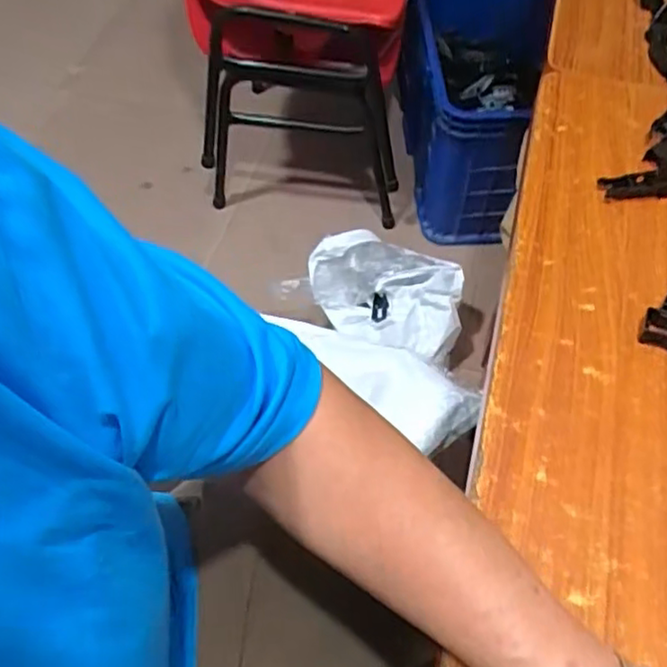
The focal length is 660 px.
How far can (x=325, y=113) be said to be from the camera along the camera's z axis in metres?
1.14

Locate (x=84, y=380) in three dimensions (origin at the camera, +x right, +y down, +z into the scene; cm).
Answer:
(-8.0, 1.6, 22.3)

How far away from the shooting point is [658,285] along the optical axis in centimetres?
49.9

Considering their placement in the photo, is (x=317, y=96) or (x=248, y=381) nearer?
(x=248, y=381)

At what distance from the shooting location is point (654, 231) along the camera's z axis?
0.54 meters

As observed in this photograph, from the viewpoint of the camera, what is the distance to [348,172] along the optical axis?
1377mm

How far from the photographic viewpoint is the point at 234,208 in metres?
1.39

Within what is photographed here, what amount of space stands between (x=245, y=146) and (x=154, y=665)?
122.5cm

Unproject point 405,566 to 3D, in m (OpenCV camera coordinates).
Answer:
(0.035, 0.110, 0.303)

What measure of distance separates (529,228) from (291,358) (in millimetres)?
299

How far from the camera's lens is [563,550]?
0.39 metres

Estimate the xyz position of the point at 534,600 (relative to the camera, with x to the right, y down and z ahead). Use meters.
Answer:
(0.095, 0.127, 0.299)

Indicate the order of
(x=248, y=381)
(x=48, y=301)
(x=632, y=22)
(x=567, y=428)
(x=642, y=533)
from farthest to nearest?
1. (x=632, y=22)
2. (x=567, y=428)
3. (x=642, y=533)
4. (x=248, y=381)
5. (x=48, y=301)

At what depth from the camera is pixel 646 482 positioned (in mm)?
410

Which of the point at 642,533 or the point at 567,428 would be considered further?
the point at 567,428

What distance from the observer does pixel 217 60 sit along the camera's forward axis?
42.81 inches

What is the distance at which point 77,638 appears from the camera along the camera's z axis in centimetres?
26.1

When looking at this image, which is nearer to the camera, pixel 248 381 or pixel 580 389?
pixel 248 381

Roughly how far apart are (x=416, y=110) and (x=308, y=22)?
1.339 feet

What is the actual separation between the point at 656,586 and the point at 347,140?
0.98 m

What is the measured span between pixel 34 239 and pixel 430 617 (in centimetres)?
23.1

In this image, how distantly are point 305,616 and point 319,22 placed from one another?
89.4 cm

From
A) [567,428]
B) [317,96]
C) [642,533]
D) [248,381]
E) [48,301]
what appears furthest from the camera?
[317,96]
